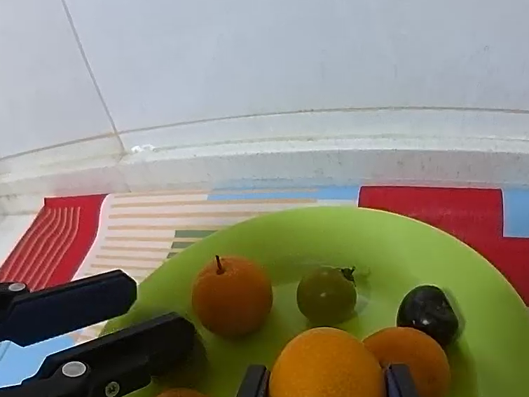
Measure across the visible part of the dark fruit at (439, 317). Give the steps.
Real span ≈ 2.7 cm
Opposite edges: (403, 299), (460, 328)
Apparent span = √((460 - 403)² + (328 - 299)²) = 64 px
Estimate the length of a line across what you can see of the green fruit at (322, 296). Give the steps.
Real span ≈ 2.9 cm
Opposite edges: (296, 296), (357, 298)
Apparent span = √((357 - 296)² + (298 - 296)²) = 61 px
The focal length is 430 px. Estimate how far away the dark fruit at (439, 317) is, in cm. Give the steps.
Depth = focal length · real span / apparent span = 430 · 2.7 / 64 = 18.1 cm
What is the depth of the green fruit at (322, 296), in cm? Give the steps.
Depth = focal length · real span / apparent span = 430 · 2.9 / 61 = 20.4 cm
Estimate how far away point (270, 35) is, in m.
0.22
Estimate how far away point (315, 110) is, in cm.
25.3
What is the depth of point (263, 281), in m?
0.20
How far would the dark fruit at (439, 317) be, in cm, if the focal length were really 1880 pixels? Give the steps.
Depth = focal length · real span / apparent span = 1880 · 2.7 / 64 = 79.3 cm
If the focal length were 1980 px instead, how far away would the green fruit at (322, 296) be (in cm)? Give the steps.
Depth = focal length · real span / apparent span = 1980 · 2.9 / 61 = 94.1 cm
